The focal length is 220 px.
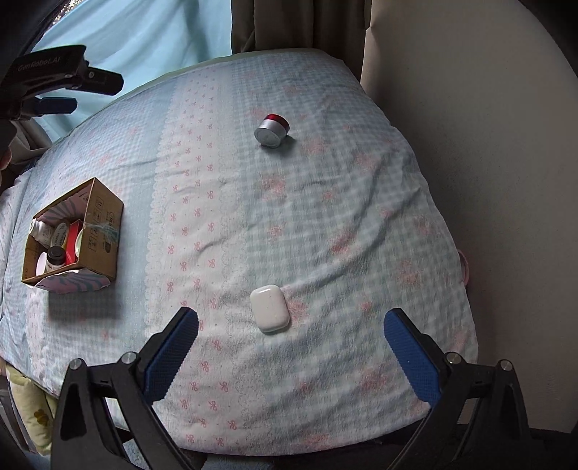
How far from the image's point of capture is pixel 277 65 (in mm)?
486

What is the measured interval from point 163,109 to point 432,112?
2.364 ft

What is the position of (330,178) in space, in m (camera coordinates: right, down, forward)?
(0.068, -0.114, 0.351)

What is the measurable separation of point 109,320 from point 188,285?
0.186 metres

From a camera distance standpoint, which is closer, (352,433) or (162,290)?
(352,433)

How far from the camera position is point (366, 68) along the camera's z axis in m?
0.601

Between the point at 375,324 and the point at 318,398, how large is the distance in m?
0.127

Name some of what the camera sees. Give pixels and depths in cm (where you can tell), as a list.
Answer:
- white earbud case (270, 307): 27.4 cm
- beige wall (487, 162)
- open cardboard box (103, 231): 28.7 cm
- bedspread (325, 224): 32.5 cm

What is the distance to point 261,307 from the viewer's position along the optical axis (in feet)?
0.905

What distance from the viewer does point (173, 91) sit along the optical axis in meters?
0.477

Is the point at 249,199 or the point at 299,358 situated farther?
the point at 249,199

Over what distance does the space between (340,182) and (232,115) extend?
289mm

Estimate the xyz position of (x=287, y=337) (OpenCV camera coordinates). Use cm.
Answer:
(-0.3, 11.5, 26.8)

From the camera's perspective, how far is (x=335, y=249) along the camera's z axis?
1.012 feet

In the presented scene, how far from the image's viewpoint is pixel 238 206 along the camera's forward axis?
34.5 cm

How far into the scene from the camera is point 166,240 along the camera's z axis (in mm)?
331

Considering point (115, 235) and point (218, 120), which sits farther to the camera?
point (218, 120)

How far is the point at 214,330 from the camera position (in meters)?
0.279
